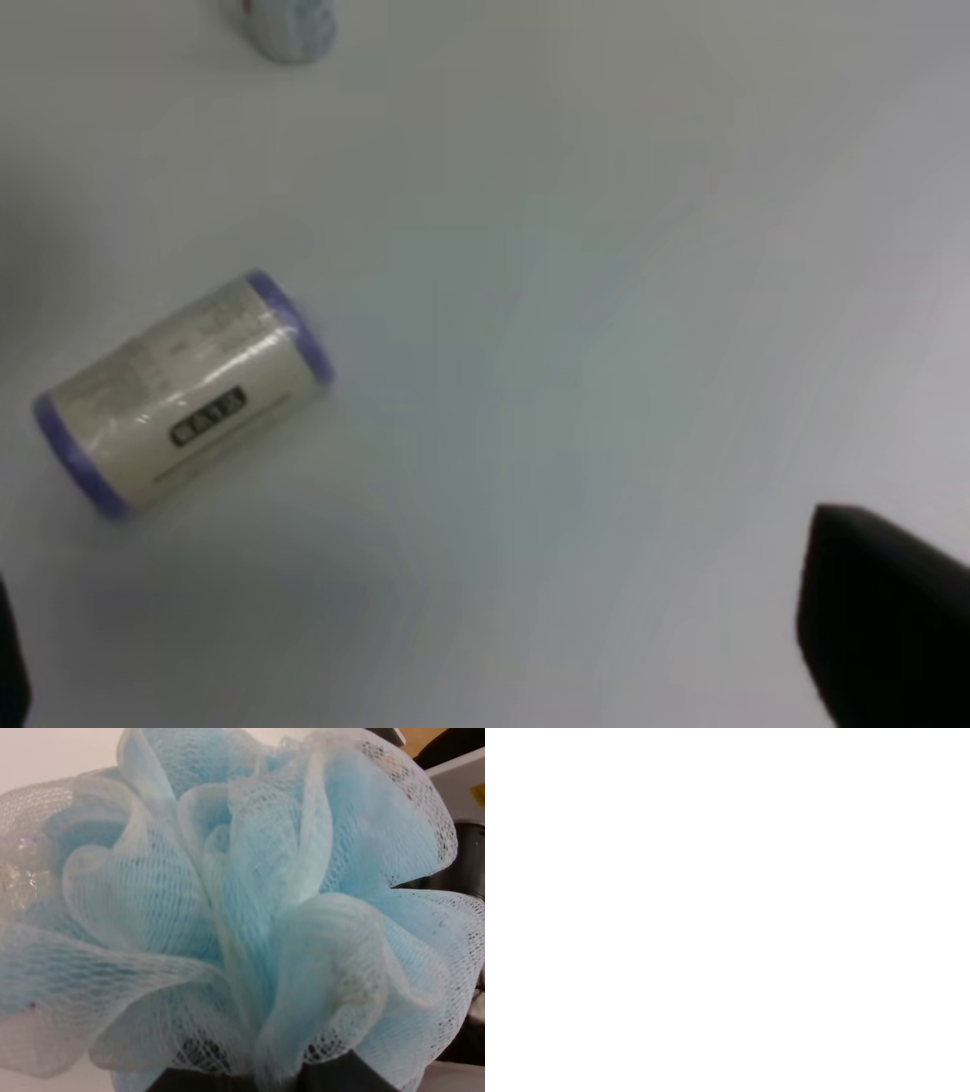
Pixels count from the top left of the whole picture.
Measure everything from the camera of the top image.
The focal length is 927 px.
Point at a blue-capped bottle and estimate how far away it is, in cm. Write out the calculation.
Position in the image: (290, 23)
Edge pixels: (249, 32), (335, 32)
Apparent span = 335 − 249 = 86 px
Real span ≈ 4.9 cm
Distance from the camera = focal length × real span ÷ apparent span = 927 × 4.9 ÷ 86 = 52.8 cm
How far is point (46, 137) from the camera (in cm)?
52.4
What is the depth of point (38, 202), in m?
0.503
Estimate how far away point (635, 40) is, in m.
0.526
